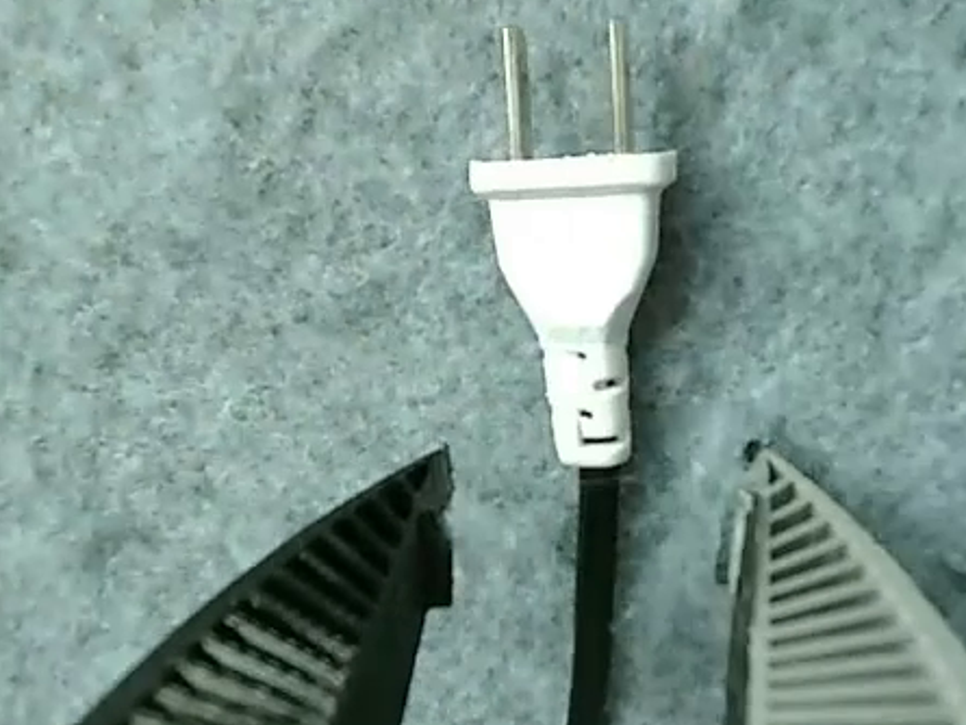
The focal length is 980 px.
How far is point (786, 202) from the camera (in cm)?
12.0
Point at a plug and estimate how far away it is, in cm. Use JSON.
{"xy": [574, 220], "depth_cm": 11.5}
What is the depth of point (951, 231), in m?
0.116
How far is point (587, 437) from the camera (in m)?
0.125
